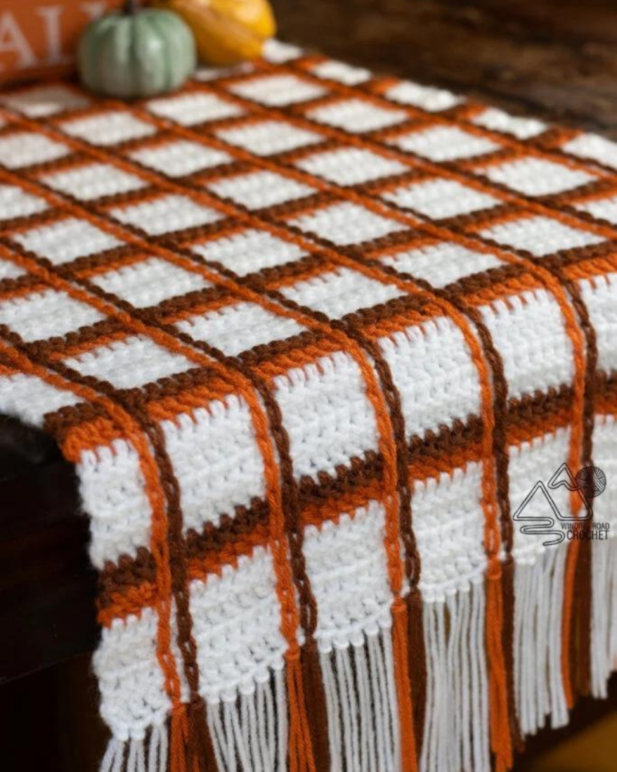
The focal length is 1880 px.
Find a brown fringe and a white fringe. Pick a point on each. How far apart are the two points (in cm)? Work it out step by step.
Brown fringe: pixel (511, 647), depth ≈ 95.7 cm
White fringe: pixel (540, 641), depth ≈ 97.3 cm
Gap in the image plane ≈ 1.7 cm
Depth gap = 97.3 − 95.7 = 1.6 cm
Straight-line distance = √(gap in the image plane² + depth gap²) = √(1.7² + 1.6²) = 2.3 cm
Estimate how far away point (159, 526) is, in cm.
83.2
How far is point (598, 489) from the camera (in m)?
0.966
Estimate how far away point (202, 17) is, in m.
1.248
